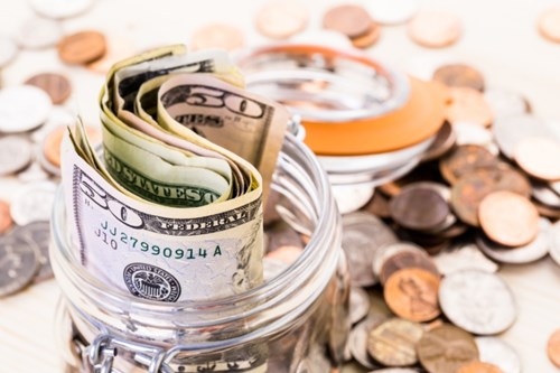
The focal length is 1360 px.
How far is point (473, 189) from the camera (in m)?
0.426
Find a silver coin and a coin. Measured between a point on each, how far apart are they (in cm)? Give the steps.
Silver coin: pixel (477, 301), depth ≈ 40.1 cm
Coin: pixel (483, 188), depth ≈ 42.8 cm
Difference in the image plane ≈ 3.4 cm
Depth difference = 42.8 − 40.1 = 2.7 cm
Straight-line distance = √(difference in the image plane² + depth difference²) = √(3.4² + 2.7²) = 4.3 cm
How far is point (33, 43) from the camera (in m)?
0.493
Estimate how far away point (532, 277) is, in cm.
41.1
